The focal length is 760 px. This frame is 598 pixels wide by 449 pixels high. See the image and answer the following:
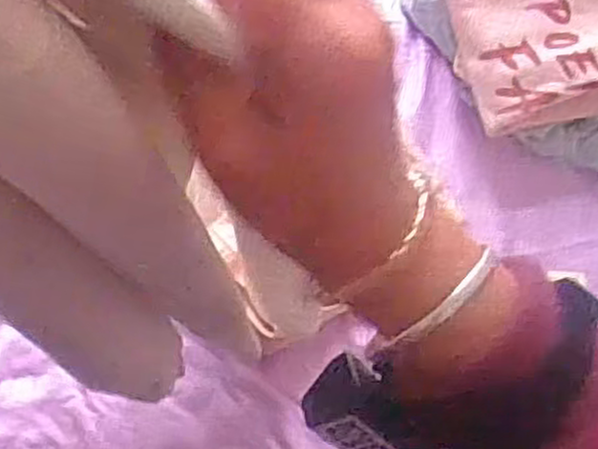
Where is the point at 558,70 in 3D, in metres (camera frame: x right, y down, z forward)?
(0.267, -0.158, 0.825)

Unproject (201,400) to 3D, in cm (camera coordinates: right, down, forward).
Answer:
(-9.9, 17.9, 76.0)

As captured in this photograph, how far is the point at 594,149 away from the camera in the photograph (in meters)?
0.874

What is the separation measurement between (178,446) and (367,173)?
58.0 centimetres

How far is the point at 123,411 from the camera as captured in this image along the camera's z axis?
2.508 ft

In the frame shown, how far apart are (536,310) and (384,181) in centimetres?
7.2

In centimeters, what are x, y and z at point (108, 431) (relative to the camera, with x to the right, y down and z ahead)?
(-19.5, 21.2, 76.0)

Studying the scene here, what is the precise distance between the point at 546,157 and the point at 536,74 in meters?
0.101

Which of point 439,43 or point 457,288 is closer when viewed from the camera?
point 457,288

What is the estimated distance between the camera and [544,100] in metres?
0.829

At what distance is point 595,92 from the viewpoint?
2.745 feet

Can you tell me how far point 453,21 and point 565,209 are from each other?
0.799 ft

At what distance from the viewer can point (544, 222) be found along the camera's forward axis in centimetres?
88.0

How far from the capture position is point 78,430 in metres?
0.758

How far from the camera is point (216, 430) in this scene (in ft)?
2.497

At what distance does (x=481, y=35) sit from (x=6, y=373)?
619 mm

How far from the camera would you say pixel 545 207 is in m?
0.883

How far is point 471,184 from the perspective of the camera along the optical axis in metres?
0.888

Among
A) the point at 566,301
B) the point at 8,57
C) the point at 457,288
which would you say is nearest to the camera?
the point at 8,57

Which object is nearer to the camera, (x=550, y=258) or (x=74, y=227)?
(x=74, y=227)

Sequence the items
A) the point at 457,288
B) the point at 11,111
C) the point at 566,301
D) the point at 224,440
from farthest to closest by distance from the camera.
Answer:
the point at 224,440, the point at 566,301, the point at 457,288, the point at 11,111

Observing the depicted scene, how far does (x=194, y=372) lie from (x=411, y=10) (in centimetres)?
50.1
